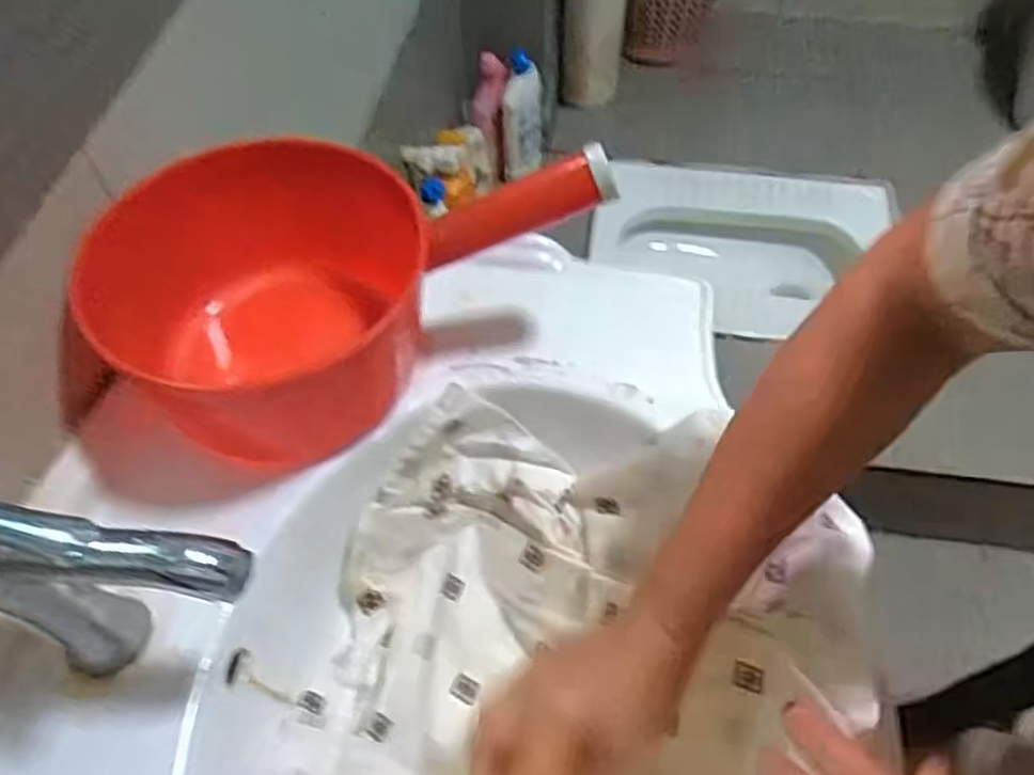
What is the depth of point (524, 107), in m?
1.321
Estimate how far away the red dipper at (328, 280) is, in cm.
50.4
